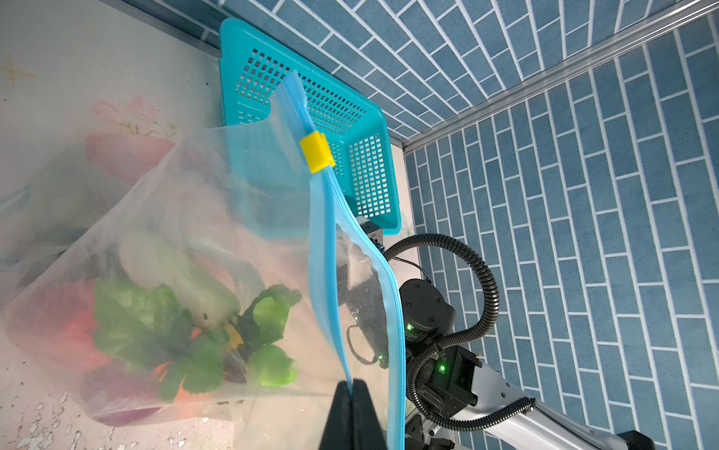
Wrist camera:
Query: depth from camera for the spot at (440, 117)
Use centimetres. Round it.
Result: Roughly 76 cm from the viewpoint.
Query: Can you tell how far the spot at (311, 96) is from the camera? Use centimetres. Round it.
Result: 46 cm or so.
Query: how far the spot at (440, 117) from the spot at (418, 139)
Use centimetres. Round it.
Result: Looks like 10 cm.
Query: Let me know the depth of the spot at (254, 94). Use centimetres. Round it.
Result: Maybe 41 cm.
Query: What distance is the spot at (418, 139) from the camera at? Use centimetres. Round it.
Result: Approximately 84 cm.
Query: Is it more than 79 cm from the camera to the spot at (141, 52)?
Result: no
